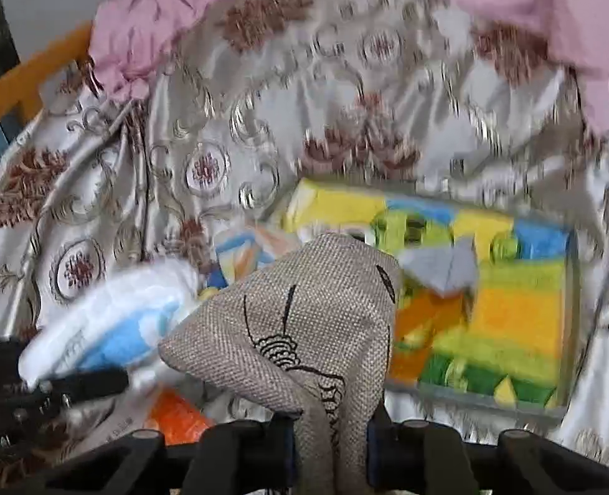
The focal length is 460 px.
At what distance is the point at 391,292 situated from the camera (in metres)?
0.130

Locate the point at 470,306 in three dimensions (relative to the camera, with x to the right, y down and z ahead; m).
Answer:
(0.149, 0.052, 0.396)

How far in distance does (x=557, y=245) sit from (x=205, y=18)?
65.7cm

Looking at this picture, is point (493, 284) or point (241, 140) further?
point (241, 140)

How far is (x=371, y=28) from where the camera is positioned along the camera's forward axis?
605 millimetres

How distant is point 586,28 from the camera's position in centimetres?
52.5

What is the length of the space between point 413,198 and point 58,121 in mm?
544

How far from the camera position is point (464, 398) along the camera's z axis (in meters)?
0.336

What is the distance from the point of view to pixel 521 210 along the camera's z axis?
1.637 feet

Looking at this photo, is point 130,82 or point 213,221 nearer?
point 213,221

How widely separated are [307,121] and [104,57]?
0.440 metres

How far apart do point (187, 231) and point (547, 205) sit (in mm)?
445

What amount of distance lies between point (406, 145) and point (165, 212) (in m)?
0.314

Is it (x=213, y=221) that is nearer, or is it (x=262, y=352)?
(x=262, y=352)

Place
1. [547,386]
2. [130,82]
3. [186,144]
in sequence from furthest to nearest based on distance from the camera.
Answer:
[130,82] → [186,144] → [547,386]

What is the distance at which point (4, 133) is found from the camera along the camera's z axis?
63.6 cm

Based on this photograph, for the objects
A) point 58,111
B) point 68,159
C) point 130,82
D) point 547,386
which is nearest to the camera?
point 547,386

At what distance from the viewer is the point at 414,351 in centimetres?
38.2

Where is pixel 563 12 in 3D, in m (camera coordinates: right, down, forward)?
(0.371, -0.359, 0.539)

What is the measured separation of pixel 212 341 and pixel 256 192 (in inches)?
18.75

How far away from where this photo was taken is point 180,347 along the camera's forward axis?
12.2 centimetres

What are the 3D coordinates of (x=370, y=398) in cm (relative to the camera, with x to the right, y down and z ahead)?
(1.7, 3.8, 11.1)

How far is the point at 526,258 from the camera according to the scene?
0.473 m
